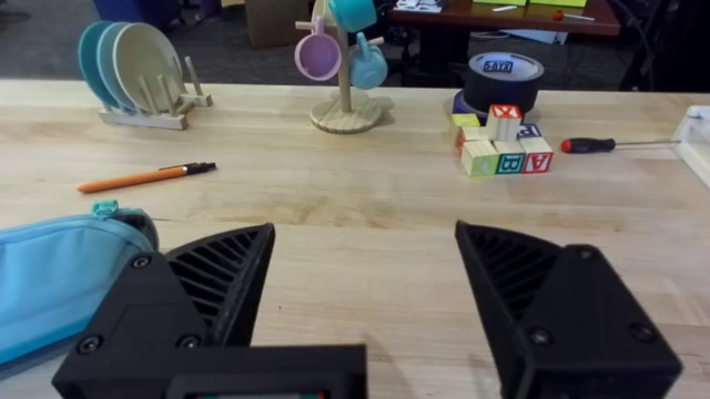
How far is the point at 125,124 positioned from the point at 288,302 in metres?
0.394

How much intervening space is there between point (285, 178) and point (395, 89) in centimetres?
26.5

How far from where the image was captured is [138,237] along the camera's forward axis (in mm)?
307

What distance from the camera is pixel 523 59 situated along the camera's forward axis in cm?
55.0

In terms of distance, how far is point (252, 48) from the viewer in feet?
10.421

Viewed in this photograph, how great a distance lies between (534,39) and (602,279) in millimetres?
3408

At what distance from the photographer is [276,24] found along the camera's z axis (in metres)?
3.123

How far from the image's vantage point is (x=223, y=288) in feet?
0.457

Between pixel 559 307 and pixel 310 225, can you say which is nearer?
pixel 559 307

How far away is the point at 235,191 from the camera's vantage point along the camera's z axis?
0.448 meters

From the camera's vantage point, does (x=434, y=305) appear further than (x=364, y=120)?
No

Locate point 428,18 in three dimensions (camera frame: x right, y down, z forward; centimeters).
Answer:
(21.2, -54.3, 125.3)

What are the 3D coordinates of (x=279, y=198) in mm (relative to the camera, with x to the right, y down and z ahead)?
(-87, 6, 437)

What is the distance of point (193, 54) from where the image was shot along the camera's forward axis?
3091mm

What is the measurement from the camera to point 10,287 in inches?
10.74

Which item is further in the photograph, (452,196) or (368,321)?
(452,196)

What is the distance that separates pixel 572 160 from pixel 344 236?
29.7 cm
